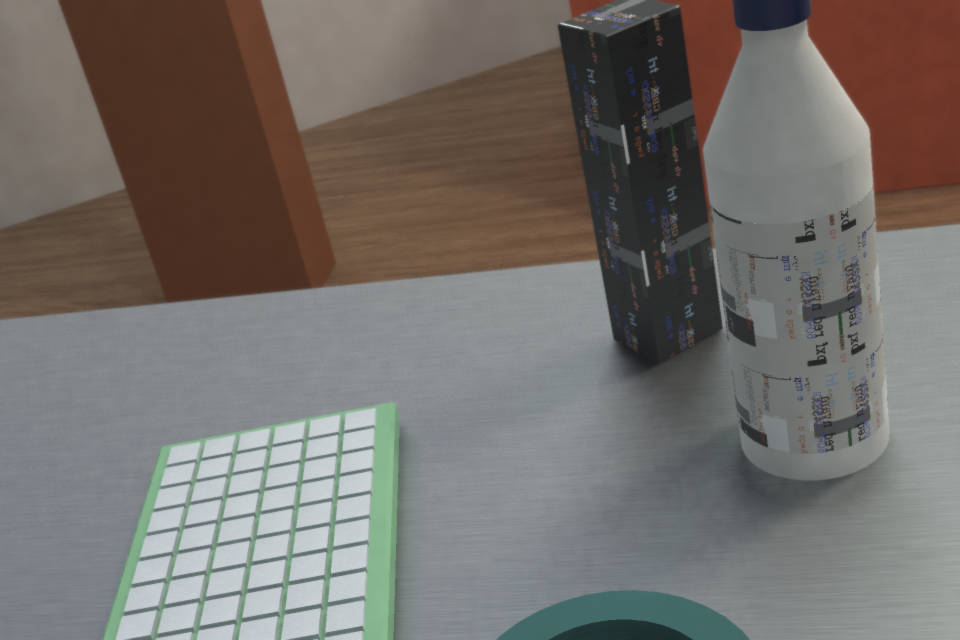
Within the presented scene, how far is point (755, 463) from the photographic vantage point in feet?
2.043

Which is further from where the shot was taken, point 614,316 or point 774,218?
point 614,316

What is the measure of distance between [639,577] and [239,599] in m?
0.175

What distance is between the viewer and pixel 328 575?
23.40 inches

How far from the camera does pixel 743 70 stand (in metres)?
0.539

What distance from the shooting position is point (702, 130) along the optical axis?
2.427m

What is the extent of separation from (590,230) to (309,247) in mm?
531

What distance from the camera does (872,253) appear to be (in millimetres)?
566

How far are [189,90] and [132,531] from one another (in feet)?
5.762

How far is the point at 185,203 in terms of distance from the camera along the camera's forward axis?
244.8 cm

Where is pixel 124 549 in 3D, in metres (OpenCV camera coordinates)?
(-0.177, 0.114, 0.668)

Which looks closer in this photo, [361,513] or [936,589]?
[936,589]

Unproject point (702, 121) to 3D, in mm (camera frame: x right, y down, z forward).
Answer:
(402, -359, 2418)

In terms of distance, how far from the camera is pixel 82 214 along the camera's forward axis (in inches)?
124.45

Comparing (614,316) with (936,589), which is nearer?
(936,589)

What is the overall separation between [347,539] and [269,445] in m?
0.107

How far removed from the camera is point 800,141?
0.531m
